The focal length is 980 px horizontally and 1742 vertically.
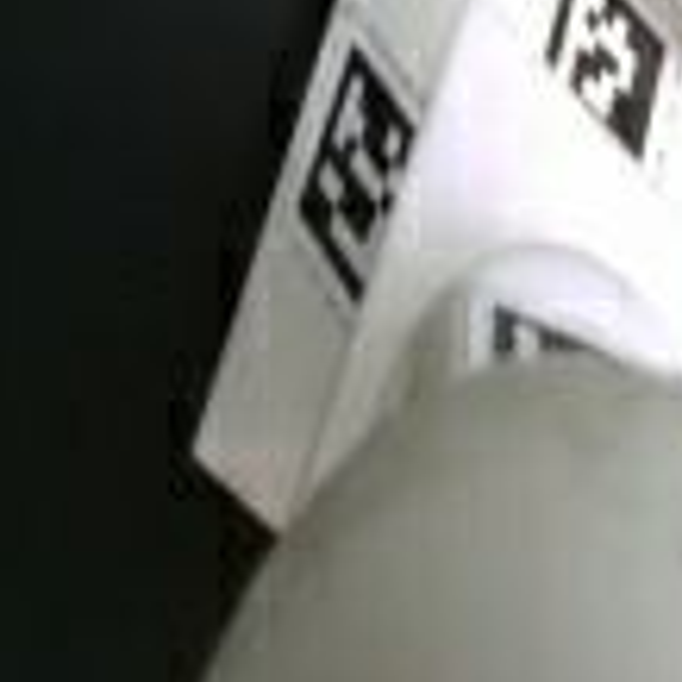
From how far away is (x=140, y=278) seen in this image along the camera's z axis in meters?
0.19

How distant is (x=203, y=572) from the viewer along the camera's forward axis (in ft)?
0.66

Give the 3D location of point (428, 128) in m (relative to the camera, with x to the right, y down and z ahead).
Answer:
(0.011, -0.015, 0.127)

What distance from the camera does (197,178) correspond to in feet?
0.63

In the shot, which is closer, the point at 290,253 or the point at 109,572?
the point at 290,253

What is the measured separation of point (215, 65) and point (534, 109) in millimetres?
80

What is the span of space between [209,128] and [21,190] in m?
0.04

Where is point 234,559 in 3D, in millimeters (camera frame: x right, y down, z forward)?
(-21, 24, 201)

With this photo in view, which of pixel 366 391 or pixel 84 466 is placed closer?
pixel 366 391

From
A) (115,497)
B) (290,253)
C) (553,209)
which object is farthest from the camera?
(115,497)

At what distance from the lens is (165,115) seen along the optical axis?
19.0 centimetres

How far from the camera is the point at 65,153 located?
0.19m

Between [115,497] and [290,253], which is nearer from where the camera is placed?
[290,253]

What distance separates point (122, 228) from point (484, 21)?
91 mm

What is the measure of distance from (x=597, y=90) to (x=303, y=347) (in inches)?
2.27

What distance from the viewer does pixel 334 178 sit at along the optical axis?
175mm

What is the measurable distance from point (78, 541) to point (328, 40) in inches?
2.93

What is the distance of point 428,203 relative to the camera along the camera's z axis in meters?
0.13

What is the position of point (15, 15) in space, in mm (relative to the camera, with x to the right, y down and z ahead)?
(-58, -33, 189)

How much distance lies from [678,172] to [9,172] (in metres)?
0.12

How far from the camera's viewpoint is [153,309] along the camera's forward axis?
195 millimetres

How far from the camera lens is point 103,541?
20.1 centimetres

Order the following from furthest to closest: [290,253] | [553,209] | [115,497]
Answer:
[115,497], [290,253], [553,209]
